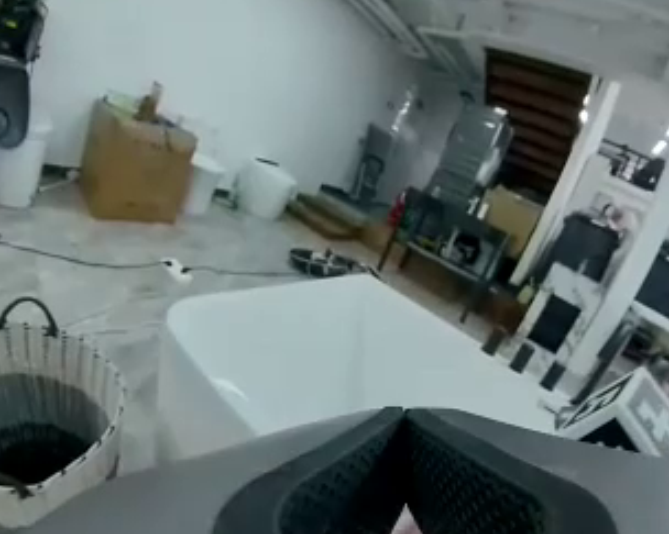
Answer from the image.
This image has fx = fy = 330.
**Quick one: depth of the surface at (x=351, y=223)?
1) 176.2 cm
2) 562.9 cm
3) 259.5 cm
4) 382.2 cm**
4) 382.2 cm

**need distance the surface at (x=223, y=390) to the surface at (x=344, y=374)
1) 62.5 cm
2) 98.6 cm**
1) 62.5 cm

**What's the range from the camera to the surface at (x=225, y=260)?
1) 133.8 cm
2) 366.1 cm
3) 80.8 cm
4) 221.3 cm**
4) 221.3 cm

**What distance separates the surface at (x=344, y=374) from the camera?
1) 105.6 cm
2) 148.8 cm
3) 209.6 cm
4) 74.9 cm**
1) 105.6 cm

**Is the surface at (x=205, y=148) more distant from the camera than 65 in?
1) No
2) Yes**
2) Yes

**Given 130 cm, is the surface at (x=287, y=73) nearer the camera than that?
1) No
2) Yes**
1) No

